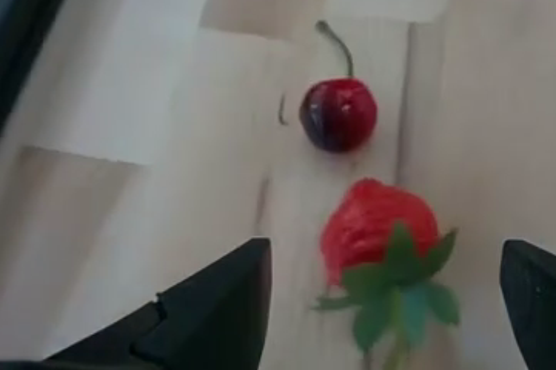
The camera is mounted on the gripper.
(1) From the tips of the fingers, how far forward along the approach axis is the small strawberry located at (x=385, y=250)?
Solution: 0.4 inches
